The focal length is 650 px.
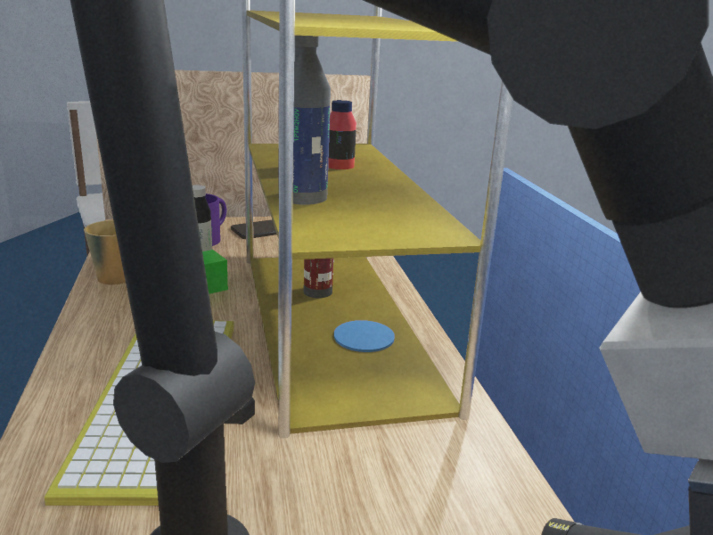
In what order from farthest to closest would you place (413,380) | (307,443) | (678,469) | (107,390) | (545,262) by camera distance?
(545,262) → (678,469) → (413,380) → (107,390) → (307,443)

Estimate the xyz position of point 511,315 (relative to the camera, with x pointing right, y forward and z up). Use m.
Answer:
(0.353, 1.472, -0.109)

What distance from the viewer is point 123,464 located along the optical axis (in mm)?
639

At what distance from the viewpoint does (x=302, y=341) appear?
35.58 inches

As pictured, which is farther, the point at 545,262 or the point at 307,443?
the point at 545,262

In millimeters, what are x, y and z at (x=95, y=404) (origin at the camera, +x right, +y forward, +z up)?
(-297, 735, -156)

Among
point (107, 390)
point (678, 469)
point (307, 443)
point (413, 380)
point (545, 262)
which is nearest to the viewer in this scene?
point (307, 443)

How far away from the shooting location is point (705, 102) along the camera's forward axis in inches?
8.87

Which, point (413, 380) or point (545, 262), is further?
point (545, 262)

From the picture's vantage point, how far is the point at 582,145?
0.25 meters

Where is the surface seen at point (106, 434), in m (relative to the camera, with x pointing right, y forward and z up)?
(-0.263, 0.679, -0.176)

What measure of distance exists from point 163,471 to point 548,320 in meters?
0.99

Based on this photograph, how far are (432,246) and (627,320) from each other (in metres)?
0.41

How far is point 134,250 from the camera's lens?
0.41 meters

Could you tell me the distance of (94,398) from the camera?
76.7 centimetres

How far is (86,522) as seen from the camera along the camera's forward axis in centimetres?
58.9

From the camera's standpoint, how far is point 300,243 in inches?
26.10

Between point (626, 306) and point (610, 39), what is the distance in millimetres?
926

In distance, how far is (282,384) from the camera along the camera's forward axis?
68.8 centimetres

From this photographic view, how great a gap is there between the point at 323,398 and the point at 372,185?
298 mm

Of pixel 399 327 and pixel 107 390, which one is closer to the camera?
pixel 107 390

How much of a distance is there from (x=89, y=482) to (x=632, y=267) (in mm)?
545

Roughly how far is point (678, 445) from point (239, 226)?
114.5 centimetres
